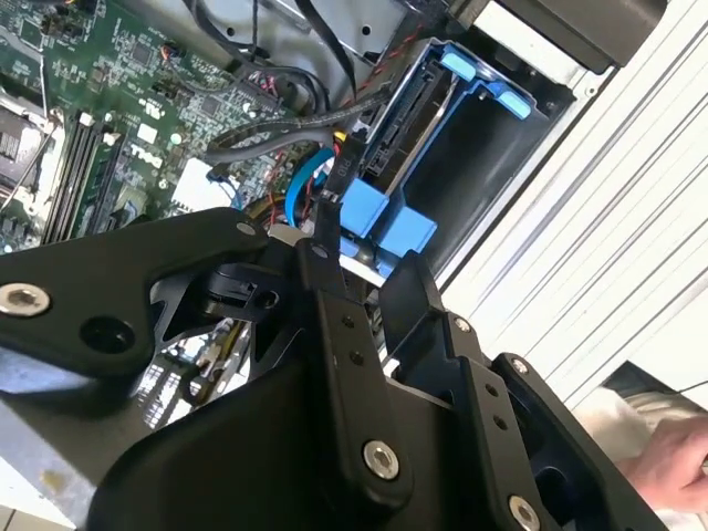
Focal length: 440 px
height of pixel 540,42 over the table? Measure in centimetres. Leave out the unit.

17

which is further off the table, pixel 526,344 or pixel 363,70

pixel 363,70

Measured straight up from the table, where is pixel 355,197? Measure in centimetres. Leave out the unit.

16

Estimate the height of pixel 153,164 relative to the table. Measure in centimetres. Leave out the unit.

3

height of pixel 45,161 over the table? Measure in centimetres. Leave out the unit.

3

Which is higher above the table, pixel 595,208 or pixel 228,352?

pixel 228,352

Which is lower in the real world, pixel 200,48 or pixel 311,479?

pixel 200,48

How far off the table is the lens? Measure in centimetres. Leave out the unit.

37

